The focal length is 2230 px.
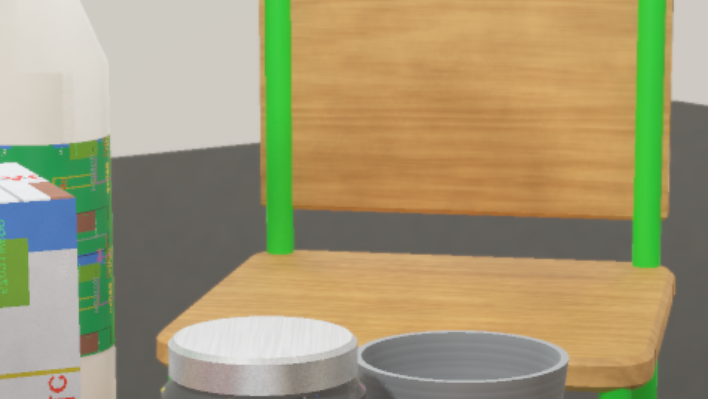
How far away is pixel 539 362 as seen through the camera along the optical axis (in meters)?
0.887

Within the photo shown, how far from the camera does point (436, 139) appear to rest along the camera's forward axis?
2.288 metres

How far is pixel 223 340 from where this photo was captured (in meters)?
0.802

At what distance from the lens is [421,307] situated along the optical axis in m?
2.083

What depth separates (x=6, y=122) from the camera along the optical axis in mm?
1103

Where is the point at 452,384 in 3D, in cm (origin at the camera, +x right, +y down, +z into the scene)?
(3.7, 6.8, 82.6)

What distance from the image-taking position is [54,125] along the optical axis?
1.105 meters

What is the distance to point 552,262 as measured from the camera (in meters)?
2.285

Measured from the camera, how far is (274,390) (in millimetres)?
776

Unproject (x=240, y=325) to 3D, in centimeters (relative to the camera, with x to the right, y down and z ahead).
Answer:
(-4.2, 4.6, 82.5)
